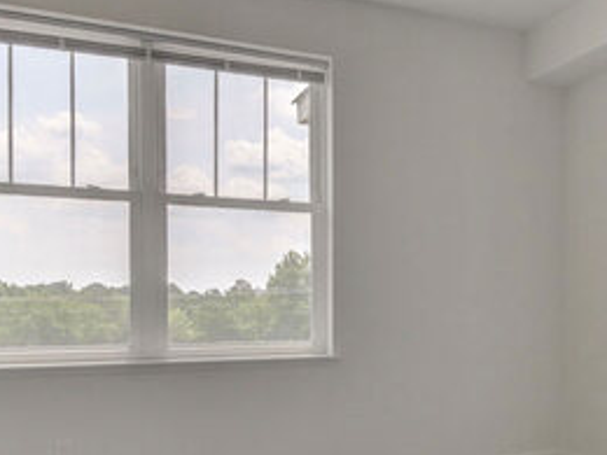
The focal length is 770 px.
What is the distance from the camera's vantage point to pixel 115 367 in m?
3.68

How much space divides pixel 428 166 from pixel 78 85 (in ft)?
5.77

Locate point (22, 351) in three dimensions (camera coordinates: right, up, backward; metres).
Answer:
(-1.22, -0.57, -3.72)

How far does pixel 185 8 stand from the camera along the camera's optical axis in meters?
3.99

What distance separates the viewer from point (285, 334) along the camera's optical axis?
161 inches

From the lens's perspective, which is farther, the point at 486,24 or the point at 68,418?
the point at 486,24

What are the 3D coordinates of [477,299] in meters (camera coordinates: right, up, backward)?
(1.00, -0.41, -4.32)

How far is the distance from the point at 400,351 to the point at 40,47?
2.23 meters

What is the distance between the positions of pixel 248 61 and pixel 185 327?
135cm

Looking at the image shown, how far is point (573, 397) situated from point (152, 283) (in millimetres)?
2454

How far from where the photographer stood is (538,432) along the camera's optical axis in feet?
14.4

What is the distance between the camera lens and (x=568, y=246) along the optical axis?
4.48 meters

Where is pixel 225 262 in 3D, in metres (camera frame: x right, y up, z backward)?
(-0.37, -0.19, -4.02)

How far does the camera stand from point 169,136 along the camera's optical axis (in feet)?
13.0

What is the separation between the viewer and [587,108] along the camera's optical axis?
4.36m

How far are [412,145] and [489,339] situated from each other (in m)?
1.18

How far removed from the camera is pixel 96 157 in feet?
12.7

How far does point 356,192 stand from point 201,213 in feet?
2.58

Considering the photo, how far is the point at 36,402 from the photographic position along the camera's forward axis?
364 cm
